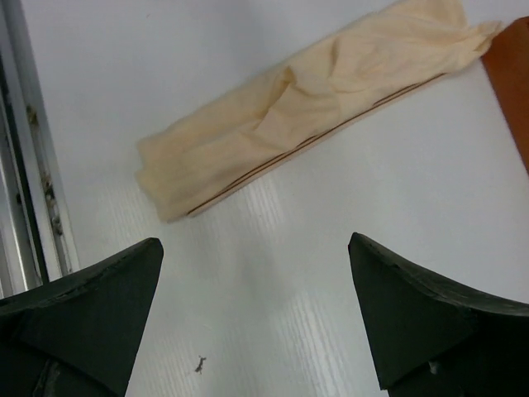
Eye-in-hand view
What forward distance along the tool axis separates the fingertips from the peach underwear at (306, 99)? Answer in cm.

about 17.1 cm

Does the peach underwear at (306, 99) lie left or right of the jaws?

right

